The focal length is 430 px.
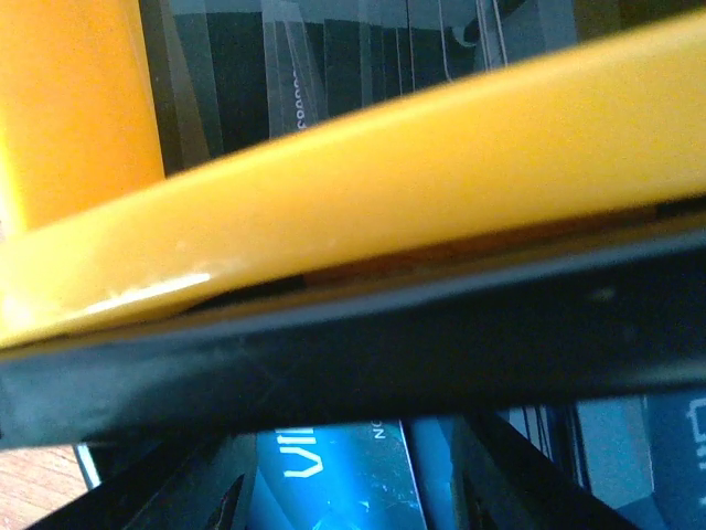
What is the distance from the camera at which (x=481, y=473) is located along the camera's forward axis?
0.073 m

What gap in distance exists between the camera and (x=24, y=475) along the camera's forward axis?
0.167 metres

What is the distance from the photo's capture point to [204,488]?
0.214 ft

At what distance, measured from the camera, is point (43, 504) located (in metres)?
0.166

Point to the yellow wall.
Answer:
(420, 142)

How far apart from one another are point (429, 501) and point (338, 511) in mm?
28

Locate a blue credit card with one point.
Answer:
(331, 465)

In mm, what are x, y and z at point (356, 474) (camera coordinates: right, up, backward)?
(1, -60, -122)

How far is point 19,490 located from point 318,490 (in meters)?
0.131

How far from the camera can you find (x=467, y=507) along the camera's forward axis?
8.1 centimetres

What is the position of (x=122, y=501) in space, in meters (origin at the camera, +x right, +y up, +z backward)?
(-0.028, -0.029, -0.051)

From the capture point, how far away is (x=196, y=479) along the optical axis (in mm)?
62

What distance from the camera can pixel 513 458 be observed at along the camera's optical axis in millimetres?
63

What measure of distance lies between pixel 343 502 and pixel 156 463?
0.082 m

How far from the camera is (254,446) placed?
93mm

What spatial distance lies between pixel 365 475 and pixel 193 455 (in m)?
0.073
